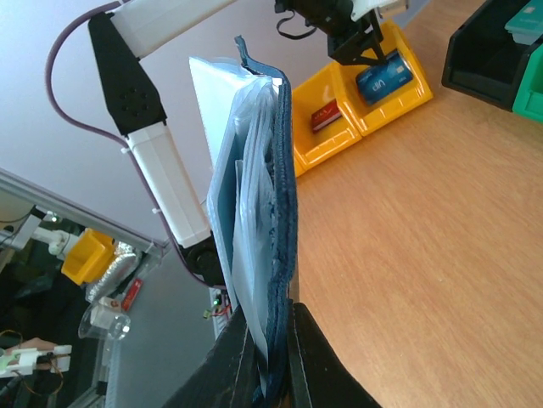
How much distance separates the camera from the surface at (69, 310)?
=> Roughly 369.5 centimetres.
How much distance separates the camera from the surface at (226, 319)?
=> Roughly 60.4 centimetres.
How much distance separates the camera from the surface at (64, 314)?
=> Roughly 373.8 centimetres.
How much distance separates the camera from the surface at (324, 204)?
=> Roughly 57.9 centimetres.
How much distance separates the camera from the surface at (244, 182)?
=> Roughly 7.8 centimetres.
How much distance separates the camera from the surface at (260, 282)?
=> Roughly 7.8 centimetres.
